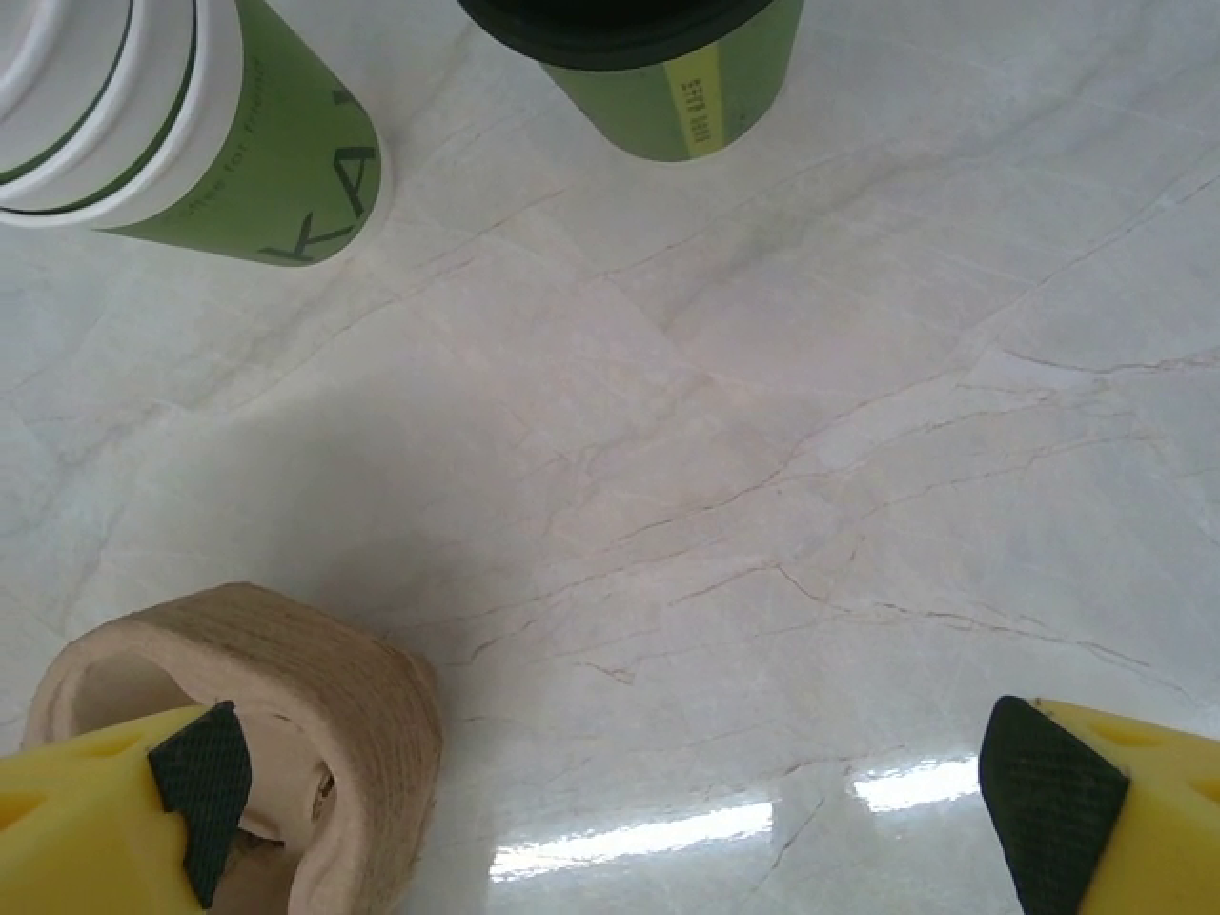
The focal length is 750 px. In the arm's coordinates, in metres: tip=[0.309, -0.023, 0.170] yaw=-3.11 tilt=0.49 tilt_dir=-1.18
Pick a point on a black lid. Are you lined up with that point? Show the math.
Black lid: pixel (565, 33)
Where the gripper would land: (700, 563)
Gap right in the picture ≈ -0.017 m
Gap up in the picture ≈ 0.117 m
Picture right, in the arm's axes = (cos(yaw), sin(yaw)) = (cos(-3.11), sin(-3.11)) = (-1.000, -0.032)
Picture up, in the arm's axes = (-sin(yaw), cos(yaw)) = (0.032, -1.000)
Move = gap right × picture right + gap up × picture up = -0.017 × (-1.000, -0.032) + 0.117 × (0.032, -1.000) = (0.021, -0.116) m
New position = tip + move = (0.309, -0.023) + (0.021, -0.116) = (0.330, -0.139) m
Length of the move = √(0.021² + (-0.116)²) = 0.118 m
Lined up (within 0.02 m)? 0.118 ≥ 0.02, so no
